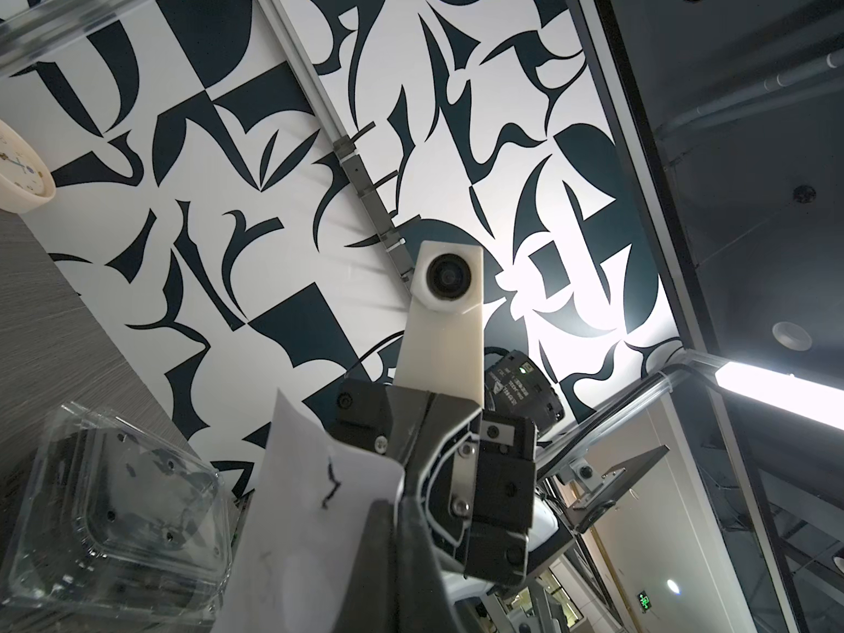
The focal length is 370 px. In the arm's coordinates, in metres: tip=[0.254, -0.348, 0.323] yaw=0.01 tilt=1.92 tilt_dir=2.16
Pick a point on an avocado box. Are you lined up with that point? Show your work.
Avocado box: at (120, 521)
Where the gripper would land if lowered straight down: (271, 611)
Gap right in the picture ≈ -0.066 m
Gap up in the picture ≈ 0.216 m
Picture right, in the arm's axes = (cos(yaw), sin(yaw)) = (cos(0.01), sin(0.01)) = (1.000, 0.010)
Picture up, in the arm's axes = (-sin(yaw), cos(yaw)) = (-0.010, 1.000)
Move = gap right × picture right + gap up × picture up = -0.066 × (1.000, 0.010) + 0.216 × (-0.010, 1.000) = (-0.068, 0.215) m
Goal = tip + move = (0.254, -0.348) + (-0.068, 0.215) = (0.186, -0.133) m
Length of the move = √((-0.068)² + 0.215²) = 0.225 m
Lined up (within 0.02 m)? 0.225 ≥ 0.02, so no
